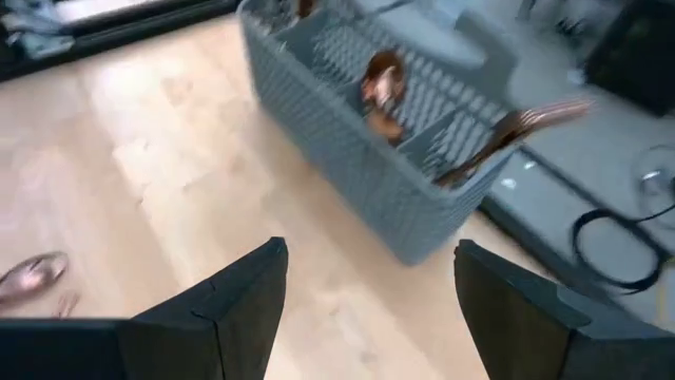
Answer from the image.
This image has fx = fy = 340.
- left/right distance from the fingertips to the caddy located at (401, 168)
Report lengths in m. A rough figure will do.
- The side-to-side move that centers the gripper on the caddy located at (401, 168) is 0.04 meters right.
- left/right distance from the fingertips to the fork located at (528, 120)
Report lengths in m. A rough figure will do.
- The side-to-side move that centers the gripper on the fork located at (528, 120) is 0.13 meters right.
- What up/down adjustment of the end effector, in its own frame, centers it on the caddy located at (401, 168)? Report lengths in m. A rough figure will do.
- In gripper coordinates, the vertical correction needed to align with the caddy located at (401, 168) is 0.02 meters down.
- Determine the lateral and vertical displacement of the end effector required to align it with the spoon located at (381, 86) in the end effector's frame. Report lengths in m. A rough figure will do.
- To line the gripper up with the spoon located at (381, 86) in its own frame, it should move 0.03 meters right and 0.04 meters up.
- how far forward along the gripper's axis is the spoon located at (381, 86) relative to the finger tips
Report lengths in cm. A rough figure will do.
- The approach-axis offset between the TCP and the spoon located at (381, 86) is 25 centimeters.
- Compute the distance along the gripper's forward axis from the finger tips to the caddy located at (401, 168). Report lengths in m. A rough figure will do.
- The along-axis distance from the fingertips to the caddy located at (401, 168) works out to 0.17 meters.
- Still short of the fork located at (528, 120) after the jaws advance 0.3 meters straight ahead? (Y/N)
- N.
